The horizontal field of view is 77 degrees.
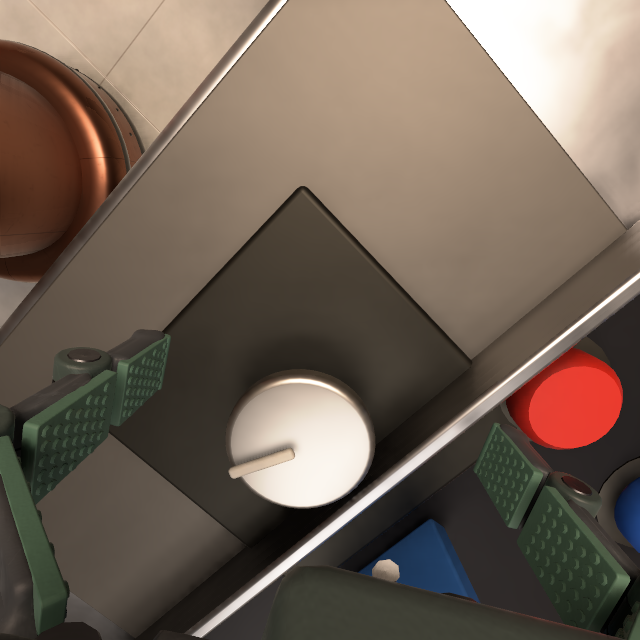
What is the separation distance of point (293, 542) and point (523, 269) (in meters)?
0.190

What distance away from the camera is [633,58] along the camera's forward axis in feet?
0.606

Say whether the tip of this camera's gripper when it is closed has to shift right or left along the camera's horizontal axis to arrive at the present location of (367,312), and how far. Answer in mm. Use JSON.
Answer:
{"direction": "right", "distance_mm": 22}

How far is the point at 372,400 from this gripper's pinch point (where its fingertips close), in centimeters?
5.9

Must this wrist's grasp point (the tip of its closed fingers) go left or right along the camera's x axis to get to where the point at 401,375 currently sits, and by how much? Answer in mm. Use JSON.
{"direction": "right", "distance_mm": 41}

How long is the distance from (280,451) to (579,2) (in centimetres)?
24.9

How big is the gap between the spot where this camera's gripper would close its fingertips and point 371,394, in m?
0.058

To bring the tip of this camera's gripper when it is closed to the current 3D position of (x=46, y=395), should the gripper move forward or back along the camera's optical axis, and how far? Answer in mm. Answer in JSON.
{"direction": "back", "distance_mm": 65}

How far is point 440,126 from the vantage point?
190 mm

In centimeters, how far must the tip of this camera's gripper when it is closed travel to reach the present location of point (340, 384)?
2.6

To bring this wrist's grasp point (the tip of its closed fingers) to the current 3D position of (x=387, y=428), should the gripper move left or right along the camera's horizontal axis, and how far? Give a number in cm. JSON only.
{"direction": "right", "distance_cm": 3.5}

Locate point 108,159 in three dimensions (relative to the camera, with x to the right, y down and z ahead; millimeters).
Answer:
(-458, -348, 864)

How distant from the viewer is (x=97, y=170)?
0.859m

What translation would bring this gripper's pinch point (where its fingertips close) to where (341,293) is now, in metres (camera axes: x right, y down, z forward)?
(0.008, -0.049, 0.037)

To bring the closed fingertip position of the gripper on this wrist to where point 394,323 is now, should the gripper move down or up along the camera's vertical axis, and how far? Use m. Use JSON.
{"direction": "up", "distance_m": 0.034}

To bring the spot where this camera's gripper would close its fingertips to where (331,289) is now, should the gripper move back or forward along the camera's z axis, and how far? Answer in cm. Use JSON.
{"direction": "forward", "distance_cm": 3.7}

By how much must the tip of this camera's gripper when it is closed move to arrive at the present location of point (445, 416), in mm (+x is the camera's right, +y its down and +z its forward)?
(59, 12, 29)

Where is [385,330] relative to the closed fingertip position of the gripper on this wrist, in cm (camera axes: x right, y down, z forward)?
(3.1, -3.0, 4.2)

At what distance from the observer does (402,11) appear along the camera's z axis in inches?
7.02

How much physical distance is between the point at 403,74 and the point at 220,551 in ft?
0.959
